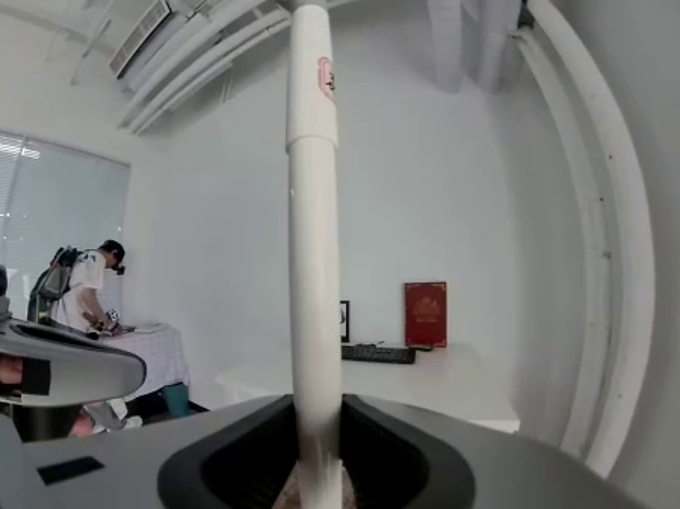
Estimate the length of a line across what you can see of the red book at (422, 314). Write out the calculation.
Physical size ~ 17.0 cm
Edges: (405, 314), (446, 314)
Apparent size = 446 - 405 = 41 px
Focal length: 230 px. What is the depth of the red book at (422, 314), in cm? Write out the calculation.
Depth = focal length * physical size / apparent size = 230 * 17.0 / 41 = 95.4 cm
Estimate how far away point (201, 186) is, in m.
1.564
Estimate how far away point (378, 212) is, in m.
1.016
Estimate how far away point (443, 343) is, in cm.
86.5
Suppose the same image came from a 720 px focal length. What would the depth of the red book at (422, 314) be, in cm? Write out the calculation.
Depth = focal length * physical size / apparent size = 720 * 17.0 / 41 = 298.5 cm
